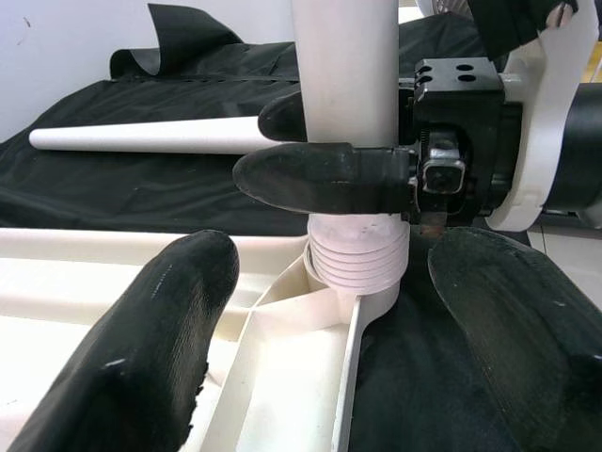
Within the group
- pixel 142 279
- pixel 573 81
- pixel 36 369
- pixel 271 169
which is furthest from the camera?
pixel 36 369

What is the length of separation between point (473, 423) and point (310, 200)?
4.82 inches

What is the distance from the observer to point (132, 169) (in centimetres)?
37.8

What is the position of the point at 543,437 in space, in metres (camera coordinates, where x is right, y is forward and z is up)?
(0.039, 0.063, -0.035)

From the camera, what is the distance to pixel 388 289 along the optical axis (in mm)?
200

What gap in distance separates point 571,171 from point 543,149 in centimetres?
1.6

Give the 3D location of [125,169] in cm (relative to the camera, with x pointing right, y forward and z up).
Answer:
(-18.0, 38.0, 5.4)

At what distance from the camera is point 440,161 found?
0.394 feet

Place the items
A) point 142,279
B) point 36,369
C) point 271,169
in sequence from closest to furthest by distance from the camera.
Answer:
point 142,279
point 271,169
point 36,369

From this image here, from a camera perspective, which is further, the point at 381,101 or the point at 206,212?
the point at 206,212

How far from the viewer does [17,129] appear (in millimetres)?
521

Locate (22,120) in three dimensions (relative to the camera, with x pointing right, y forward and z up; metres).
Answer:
(-0.392, 0.525, 0.143)

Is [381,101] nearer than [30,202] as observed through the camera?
Yes

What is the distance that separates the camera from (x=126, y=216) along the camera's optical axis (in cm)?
31.7

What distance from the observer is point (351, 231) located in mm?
167

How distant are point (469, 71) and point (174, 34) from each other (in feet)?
1.839

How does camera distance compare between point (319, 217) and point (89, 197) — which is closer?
point (319, 217)

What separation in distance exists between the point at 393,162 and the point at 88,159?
1.279 ft

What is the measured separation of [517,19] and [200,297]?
10.1cm

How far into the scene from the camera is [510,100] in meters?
0.122

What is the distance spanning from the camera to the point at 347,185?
0.134 metres

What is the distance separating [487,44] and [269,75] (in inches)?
18.25

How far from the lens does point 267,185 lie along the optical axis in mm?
147
